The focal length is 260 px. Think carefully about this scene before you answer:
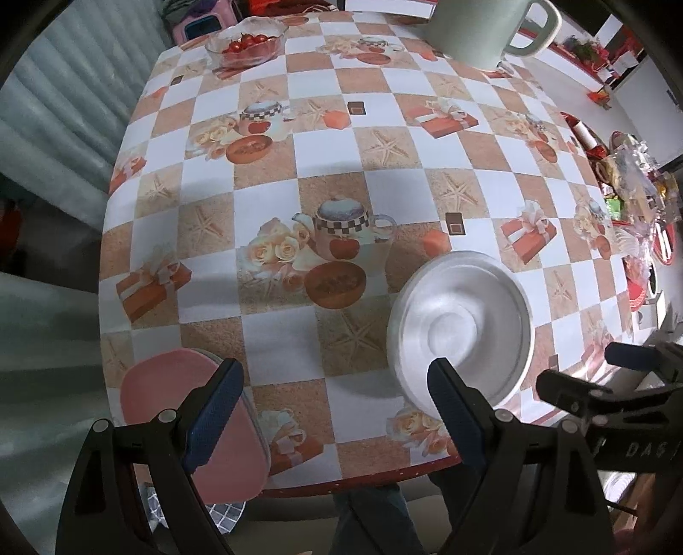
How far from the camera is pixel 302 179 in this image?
0.800 ft

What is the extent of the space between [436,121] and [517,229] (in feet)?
0.538

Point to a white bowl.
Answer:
(461,328)

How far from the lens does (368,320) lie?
226 mm

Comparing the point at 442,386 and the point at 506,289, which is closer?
the point at 442,386

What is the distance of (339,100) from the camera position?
10.27 inches

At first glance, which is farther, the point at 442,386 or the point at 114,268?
the point at 114,268

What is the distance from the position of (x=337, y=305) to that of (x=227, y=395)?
144mm

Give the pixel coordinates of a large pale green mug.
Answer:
[486,30]

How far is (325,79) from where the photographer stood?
267 millimetres

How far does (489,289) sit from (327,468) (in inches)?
8.62

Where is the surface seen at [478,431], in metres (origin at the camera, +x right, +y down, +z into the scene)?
(0.044, 0.043, 0.063)

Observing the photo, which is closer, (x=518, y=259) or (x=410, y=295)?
(x=410, y=295)

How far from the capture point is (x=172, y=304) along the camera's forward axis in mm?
223

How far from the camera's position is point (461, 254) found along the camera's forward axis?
7.32 inches

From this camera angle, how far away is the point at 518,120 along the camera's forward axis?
10.65 inches

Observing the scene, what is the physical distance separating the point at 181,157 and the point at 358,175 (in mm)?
212

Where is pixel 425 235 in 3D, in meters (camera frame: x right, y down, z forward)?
(0.087, -0.053, 0.238)

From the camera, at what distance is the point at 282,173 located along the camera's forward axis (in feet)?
0.802
